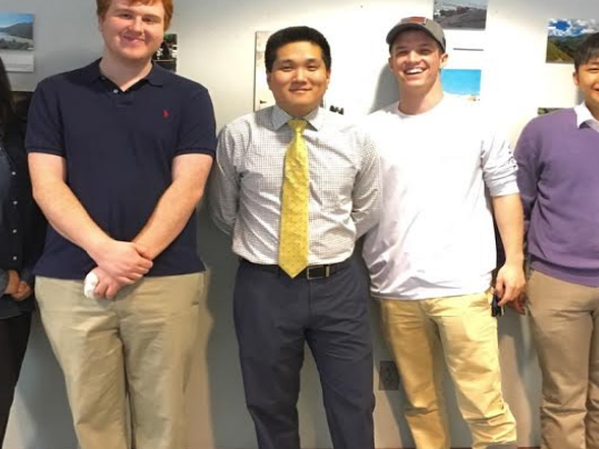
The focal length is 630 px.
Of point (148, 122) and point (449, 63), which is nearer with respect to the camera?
point (148, 122)

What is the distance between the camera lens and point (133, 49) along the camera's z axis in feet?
6.02

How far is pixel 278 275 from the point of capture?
6.58 ft

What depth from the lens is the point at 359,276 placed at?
2.12m

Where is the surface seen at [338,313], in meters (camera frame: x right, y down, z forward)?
(0.12, 0.28, 2.02)

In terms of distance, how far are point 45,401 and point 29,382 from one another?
0.09 metres

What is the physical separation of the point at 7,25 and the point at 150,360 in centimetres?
126

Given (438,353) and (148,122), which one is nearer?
(148,122)

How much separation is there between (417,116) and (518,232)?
1.76ft

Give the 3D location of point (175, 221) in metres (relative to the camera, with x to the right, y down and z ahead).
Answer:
(-0.37, -0.01, 1.88)

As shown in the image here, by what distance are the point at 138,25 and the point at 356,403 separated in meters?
1.37

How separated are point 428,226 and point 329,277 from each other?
0.39 meters

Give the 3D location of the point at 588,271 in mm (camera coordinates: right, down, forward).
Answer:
(974, 158, 2154)

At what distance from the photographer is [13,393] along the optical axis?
2181 mm

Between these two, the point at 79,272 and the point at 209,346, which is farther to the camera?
the point at 209,346

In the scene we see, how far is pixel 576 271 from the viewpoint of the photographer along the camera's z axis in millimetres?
2170

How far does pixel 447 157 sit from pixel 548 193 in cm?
39

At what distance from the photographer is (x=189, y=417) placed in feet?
7.95

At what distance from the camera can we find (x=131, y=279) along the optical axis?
72.7 inches

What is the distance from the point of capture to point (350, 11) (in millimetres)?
2245

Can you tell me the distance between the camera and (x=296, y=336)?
6.71 ft
